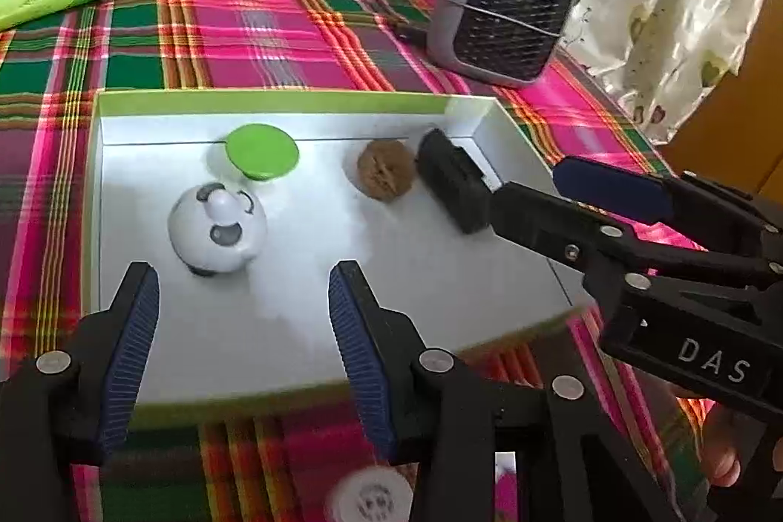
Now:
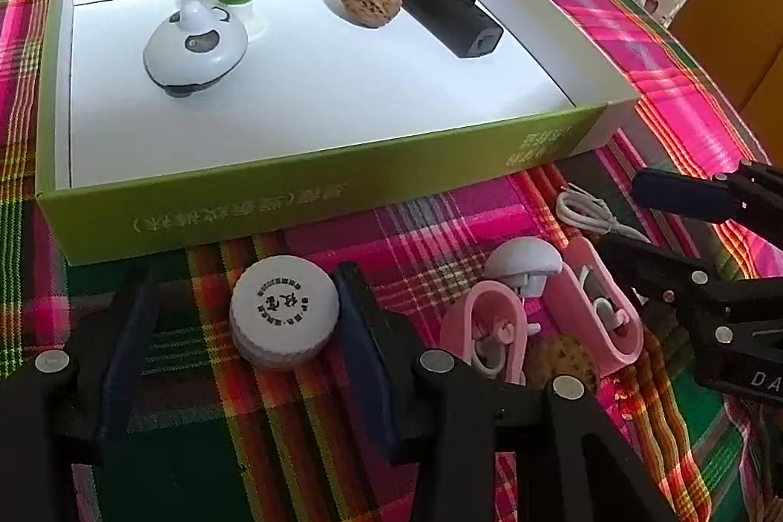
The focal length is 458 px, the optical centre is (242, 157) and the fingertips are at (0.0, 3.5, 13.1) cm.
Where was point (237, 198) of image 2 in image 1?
[247, 405]
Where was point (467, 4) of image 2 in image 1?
[475, 184]
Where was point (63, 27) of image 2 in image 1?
[95, 185]
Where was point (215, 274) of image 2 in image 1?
[220, 445]
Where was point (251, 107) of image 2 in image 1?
[268, 297]
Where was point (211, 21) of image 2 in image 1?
[236, 211]
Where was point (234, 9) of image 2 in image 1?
[257, 188]
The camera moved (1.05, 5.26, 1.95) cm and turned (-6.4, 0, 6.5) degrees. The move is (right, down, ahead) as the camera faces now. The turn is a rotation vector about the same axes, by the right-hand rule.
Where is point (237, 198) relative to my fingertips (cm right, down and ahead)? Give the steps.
Same point in image 1: (247, 405)
Lens distortion: too large to triangulate
Depth ≈ 11.9 cm
Right of the camera = (x − centre x) × depth ÷ focal length = (237 − 242) × 11.9 ÷ 458 = -0.1 cm
Down from the camera = (y − centre y) × depth ÷ focal length = (198 − 157) × 11.9 ÷ 458 = 1.1 cm
Offset = (right, down, depth) − fingertips = (-0.1, 1.1, 11.9) − (0.0, 3.5, 13.1) = (-0.1, -2.4, -1.2) cm
Would closing now pinch that exact spot? no
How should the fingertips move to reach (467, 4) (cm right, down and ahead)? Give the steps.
Same point in image 1: (475, 184)
Lens distortion: too large to triangulate
Depth ≈ 20.0 cm
Right of the camera ≈ 11.3 cm
Down from the camera ≈ -7.7 cm
Offset = (right, down, depth) − fingertips = (11.3, -7.7, 20.0) − (0.0, 3.5, 13.1) = (11.3, -11.2, 6.9) cm
Would closing now pinch that exact spot? no
